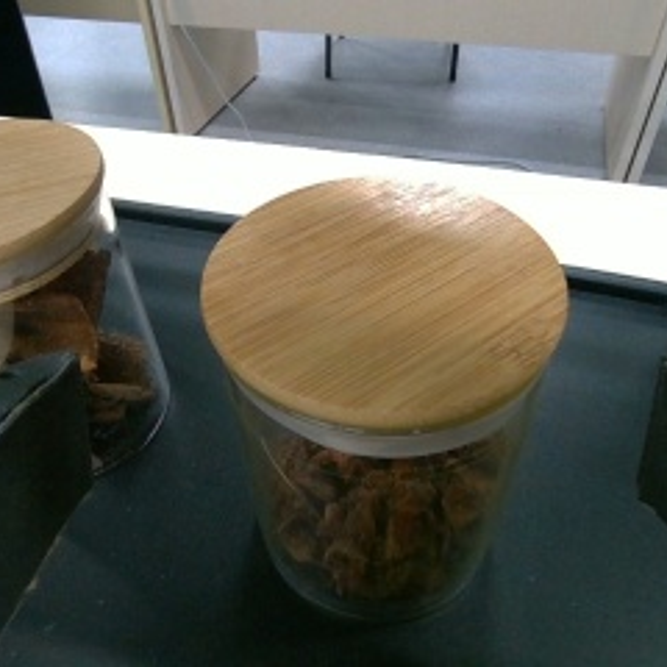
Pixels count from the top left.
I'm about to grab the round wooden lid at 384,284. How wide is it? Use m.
Approx. 0.065 m.
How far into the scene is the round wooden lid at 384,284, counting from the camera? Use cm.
Approx. 11.3 cm.
